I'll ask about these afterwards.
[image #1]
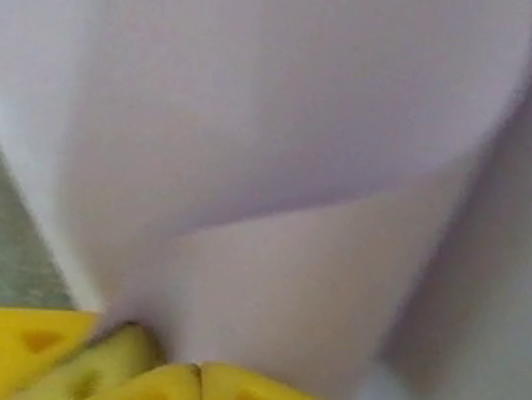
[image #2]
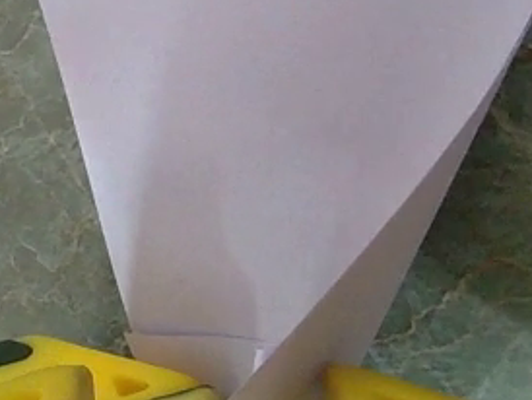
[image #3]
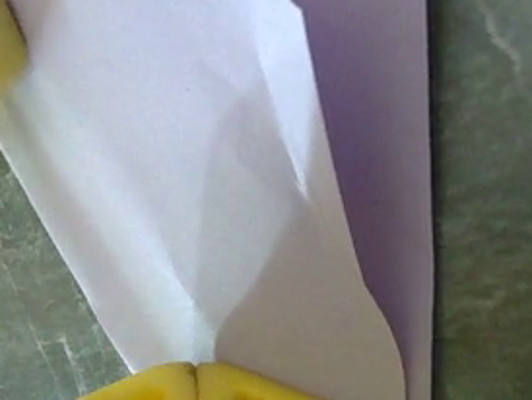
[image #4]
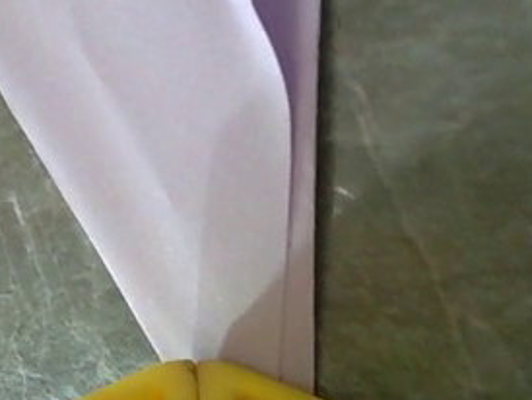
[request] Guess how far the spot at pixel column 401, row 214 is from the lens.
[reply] I'd estimate 2.8 inches.
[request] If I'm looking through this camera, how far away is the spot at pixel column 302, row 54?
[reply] Its depth is about 2.8 inches.
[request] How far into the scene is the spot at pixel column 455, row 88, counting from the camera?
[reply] Around 2.5 inches.
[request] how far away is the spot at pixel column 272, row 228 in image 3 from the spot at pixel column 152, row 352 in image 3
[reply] Around 1.2 inches, point to point.
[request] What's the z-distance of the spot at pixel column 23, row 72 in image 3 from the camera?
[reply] Close to 3.9 inches.
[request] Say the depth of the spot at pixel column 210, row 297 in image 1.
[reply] Approximately 4.4 inches.
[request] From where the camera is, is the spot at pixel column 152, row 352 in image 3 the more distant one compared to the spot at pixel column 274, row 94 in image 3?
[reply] yes
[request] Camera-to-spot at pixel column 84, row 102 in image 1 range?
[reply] Maybe 4.7 inches.
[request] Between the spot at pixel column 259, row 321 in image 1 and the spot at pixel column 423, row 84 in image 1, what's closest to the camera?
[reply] Closer: the spot at pixel column 423, row 84 in image 1
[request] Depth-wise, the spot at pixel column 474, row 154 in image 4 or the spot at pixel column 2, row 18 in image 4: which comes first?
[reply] The spot at pixel column 474, row 154 in image 4 sits closer.
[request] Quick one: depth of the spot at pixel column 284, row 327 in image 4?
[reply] Maybe 3.3 inches.
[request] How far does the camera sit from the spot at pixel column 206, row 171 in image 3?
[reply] Around 3.3 inches.
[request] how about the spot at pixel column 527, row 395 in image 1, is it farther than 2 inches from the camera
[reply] yes
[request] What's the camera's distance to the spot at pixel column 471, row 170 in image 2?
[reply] About 4.0 inches from the camera.
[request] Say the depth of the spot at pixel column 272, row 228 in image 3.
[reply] The spot at pixel column 272, row 228 in image 3 sits about 3.1 inches away.
